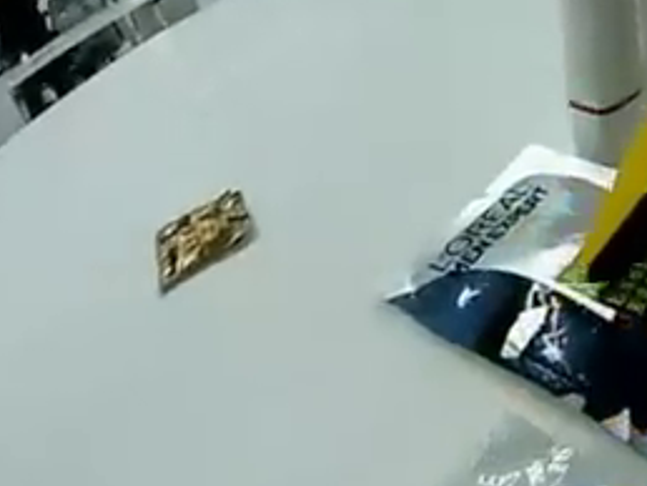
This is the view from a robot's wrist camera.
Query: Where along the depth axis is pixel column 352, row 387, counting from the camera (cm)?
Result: 19
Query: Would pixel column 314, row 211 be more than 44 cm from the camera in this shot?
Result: no
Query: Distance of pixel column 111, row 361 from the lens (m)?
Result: 0.26
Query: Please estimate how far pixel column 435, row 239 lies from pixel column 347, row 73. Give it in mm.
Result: 243
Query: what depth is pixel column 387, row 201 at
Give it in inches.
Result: 11
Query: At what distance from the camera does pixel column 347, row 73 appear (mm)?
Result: 432
